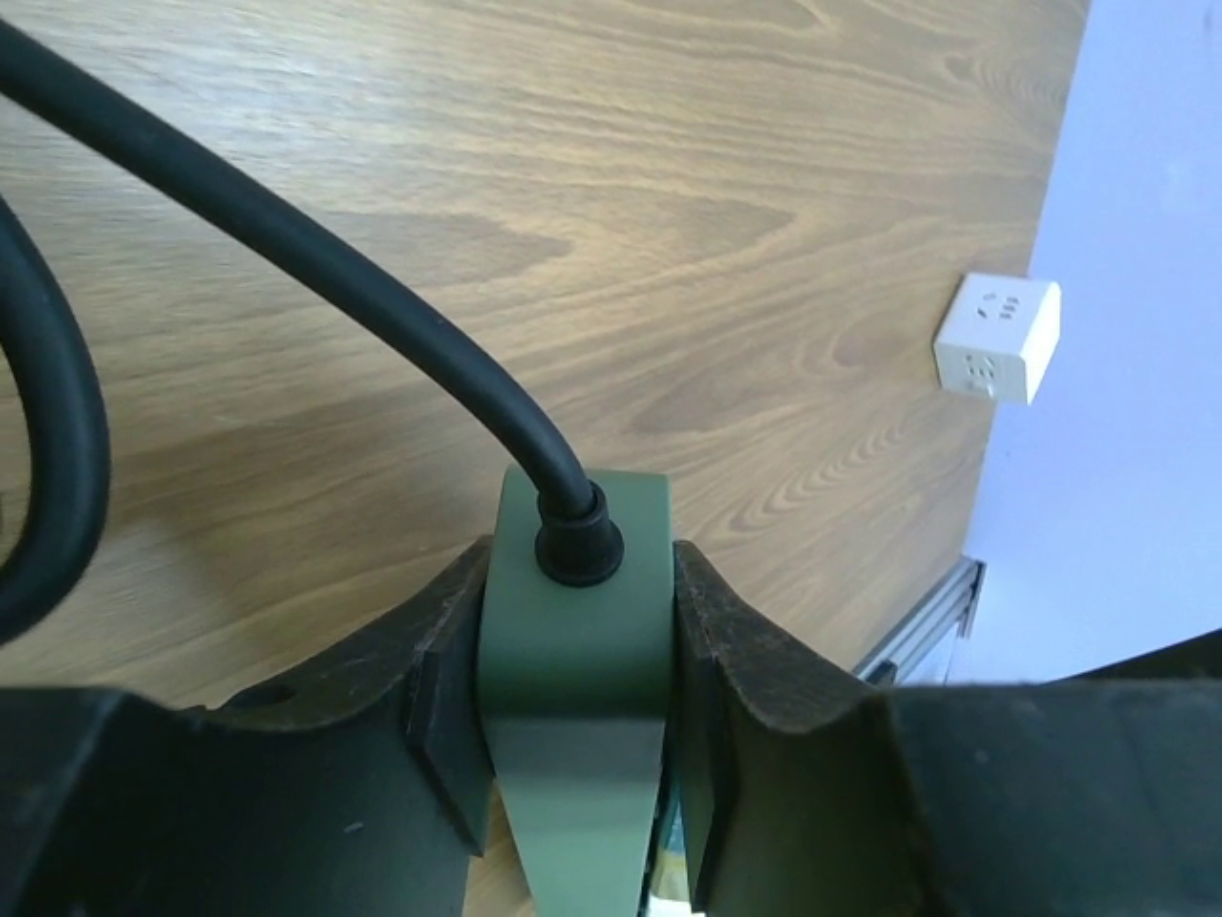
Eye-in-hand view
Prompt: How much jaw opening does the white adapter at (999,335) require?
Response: 79mm

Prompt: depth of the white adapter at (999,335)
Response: 468mm

